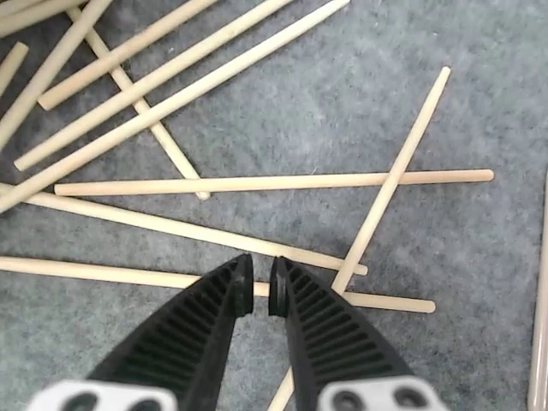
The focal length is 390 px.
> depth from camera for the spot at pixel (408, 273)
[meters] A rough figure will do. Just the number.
0.18
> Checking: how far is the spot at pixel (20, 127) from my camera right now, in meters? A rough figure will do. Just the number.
0.16
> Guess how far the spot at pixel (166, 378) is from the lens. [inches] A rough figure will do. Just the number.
3
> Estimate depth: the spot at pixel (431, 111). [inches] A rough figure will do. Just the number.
7
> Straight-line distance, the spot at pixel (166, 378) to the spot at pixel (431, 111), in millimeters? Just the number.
166
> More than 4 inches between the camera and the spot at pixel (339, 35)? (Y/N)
Y
